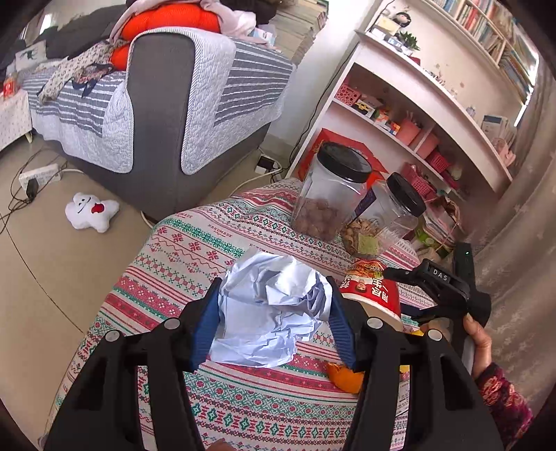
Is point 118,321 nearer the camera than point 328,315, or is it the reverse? point 328,315
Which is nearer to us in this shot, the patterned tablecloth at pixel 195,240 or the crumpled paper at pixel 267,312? crumpled paper
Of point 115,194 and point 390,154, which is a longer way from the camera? point 390,154
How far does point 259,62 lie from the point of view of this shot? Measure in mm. 426
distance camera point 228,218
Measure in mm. 362
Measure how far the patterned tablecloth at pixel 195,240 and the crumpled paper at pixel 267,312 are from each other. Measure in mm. 219
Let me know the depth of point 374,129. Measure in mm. 987
